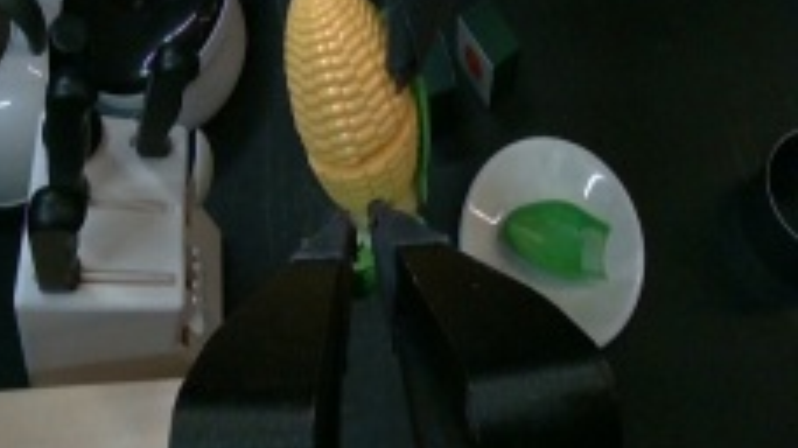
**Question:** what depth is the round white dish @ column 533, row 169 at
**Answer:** About 327 millimeters

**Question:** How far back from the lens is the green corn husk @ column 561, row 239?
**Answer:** About 303 millimeters

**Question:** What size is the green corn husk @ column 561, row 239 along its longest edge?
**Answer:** About 57 millimeters

